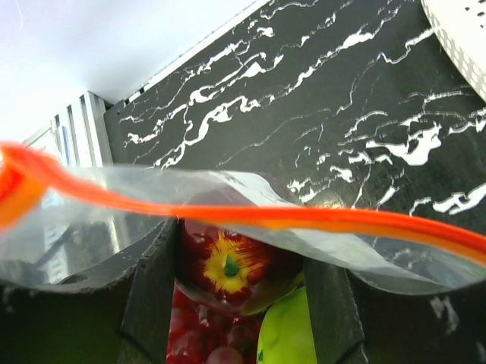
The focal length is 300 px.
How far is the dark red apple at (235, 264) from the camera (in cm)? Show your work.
Actual span ≈ 3.4 cm
Edge pixels: (220, 312), (245, 236)
Span in the image = √((245 − 220)² + (312 − 236)²) = 80 px
Distance = focal length × actual span ÷ span in the image = 300 × 3.4 ÷ 80 = 12.8 cm
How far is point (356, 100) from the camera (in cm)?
27.8
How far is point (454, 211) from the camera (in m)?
0.227
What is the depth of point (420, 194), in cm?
23.9
